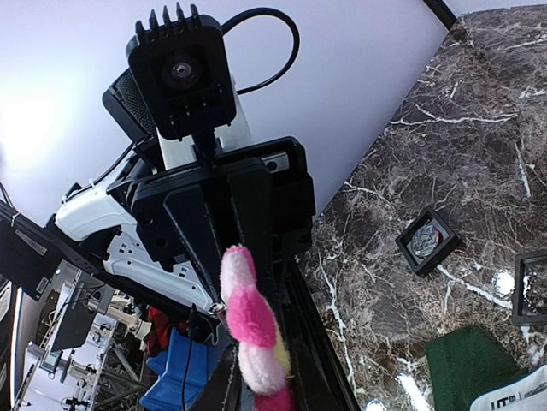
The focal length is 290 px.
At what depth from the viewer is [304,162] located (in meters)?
0.16

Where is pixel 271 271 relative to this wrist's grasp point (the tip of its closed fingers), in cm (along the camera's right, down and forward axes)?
(0.2, -2.7, 1.9)

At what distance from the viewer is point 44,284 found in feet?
2.15

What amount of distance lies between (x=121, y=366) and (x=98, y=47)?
12.513ft

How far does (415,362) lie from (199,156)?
310 mm

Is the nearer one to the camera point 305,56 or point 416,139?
point 416,139

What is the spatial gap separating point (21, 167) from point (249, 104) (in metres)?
0.56

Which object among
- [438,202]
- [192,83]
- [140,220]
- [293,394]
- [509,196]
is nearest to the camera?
[293,394]

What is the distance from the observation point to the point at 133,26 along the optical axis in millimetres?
464

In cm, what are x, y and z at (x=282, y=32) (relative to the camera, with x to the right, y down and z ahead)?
(3.4, -35.0, 51.9)

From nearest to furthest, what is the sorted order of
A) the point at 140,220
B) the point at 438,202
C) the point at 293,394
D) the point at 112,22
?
1. the point at 293,394
2. the point at 140,220
3. the point at 438,202
4. the point at 112,22

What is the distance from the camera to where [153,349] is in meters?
0.66

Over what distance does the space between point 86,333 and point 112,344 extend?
287.9cm

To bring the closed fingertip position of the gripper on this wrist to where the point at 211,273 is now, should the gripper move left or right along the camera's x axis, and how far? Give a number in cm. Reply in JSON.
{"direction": "left", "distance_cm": 2.2}

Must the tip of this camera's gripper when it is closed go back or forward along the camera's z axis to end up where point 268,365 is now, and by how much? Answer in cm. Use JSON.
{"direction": "back", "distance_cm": 2.7}

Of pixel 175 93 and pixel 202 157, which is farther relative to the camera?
pixel 202 157

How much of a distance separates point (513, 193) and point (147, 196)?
1.208 ft

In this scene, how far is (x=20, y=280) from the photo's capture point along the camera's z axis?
0.59 meters

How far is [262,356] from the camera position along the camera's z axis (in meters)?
0.07

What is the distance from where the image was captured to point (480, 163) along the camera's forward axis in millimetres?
318

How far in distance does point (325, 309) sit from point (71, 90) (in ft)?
2.14

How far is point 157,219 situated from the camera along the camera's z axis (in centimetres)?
14.5

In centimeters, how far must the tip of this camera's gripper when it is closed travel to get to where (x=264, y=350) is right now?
3.0

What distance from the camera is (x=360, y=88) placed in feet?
1.86

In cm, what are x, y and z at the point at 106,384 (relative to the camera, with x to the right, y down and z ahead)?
(-187.4, 208.6, 265.1)

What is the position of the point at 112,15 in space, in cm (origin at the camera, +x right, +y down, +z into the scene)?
(-30.9, -38.3, 44.7)

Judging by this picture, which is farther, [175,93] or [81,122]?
[81,122]
